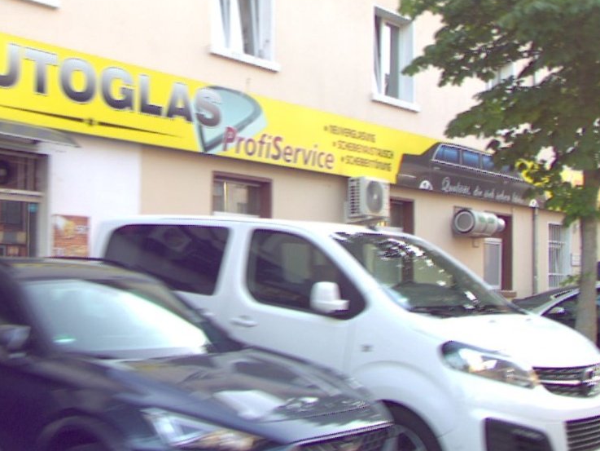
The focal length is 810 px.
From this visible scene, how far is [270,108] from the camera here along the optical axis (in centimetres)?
1327

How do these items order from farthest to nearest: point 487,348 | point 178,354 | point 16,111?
point 16,111
point 487,348
point 178,354

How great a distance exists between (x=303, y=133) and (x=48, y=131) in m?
5.57

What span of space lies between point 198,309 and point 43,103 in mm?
5437

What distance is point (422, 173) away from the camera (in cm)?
1687

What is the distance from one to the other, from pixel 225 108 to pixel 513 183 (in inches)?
370

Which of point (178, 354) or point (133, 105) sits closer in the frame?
point (178, 354)

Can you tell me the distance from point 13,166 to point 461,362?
6.53m

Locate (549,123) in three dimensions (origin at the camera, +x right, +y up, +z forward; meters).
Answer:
(2.84, 1.13, 10.53)

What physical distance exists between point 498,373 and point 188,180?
7516mm

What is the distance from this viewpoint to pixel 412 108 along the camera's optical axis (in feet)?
55.8

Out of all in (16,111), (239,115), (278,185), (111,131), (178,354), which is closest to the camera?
(178,354)

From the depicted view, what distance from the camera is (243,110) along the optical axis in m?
12.7

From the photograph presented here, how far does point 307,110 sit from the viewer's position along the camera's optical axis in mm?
14032

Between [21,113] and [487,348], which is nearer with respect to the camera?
[487,348]

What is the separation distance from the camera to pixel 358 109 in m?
15.5

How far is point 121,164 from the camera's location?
36.0 feet

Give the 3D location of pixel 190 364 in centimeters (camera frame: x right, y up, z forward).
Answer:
(-56, -68, 409)

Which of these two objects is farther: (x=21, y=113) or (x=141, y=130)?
(x=141, y=130)

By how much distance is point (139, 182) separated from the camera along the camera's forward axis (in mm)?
11202

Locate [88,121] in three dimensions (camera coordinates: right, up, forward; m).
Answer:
(-2.73, 1.33, 10.30)

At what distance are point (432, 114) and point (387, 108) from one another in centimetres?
160

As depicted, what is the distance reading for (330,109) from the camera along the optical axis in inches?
571
